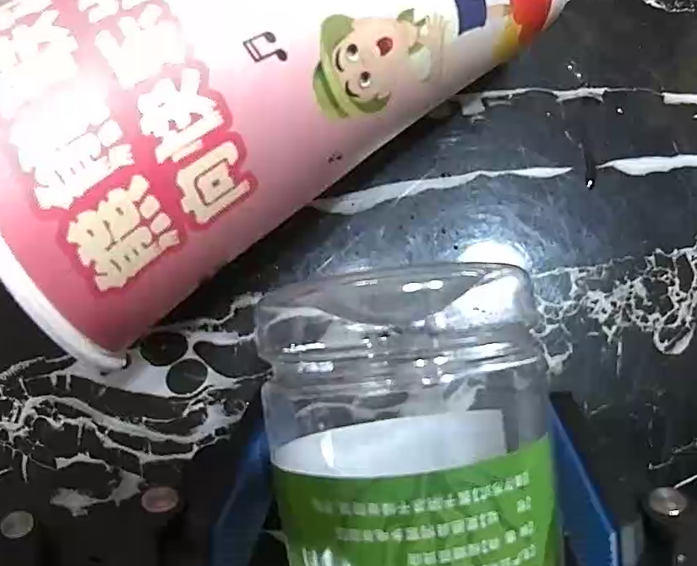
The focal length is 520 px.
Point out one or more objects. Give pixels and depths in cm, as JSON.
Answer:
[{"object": "green label", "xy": [419, 527], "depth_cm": 7.5}, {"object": "black marble table", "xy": [677, 187], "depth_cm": 16.5}, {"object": "tall pink printed paper cup", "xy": [237, 103], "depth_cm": 8.6}]

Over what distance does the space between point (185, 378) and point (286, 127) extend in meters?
0.081

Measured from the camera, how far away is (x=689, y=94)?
176 millimetres

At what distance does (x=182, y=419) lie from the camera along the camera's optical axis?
0.457ft

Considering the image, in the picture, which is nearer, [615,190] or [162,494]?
[162,494]

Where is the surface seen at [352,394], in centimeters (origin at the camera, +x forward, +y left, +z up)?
(8.1, 0.0, -1.8)

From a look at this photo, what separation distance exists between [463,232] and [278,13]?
0.300 ft

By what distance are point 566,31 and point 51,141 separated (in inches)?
7.39

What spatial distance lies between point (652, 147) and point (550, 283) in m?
0.074

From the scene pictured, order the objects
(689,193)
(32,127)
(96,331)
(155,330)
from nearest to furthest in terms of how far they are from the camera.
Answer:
(32,127)
(96,331)
(155,330)
(689,193)

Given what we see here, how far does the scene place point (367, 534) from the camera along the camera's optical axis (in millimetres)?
77

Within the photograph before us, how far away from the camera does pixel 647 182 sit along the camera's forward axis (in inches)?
6.46

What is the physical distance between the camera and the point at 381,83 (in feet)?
0.342

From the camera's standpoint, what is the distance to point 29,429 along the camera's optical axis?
13.5 centimetres

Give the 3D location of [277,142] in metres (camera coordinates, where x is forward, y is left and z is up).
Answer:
(0.096, 0.014, 0.026)

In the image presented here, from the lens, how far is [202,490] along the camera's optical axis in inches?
3.38

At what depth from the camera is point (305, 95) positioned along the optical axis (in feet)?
0.307

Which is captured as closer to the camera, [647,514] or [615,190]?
[647,514]
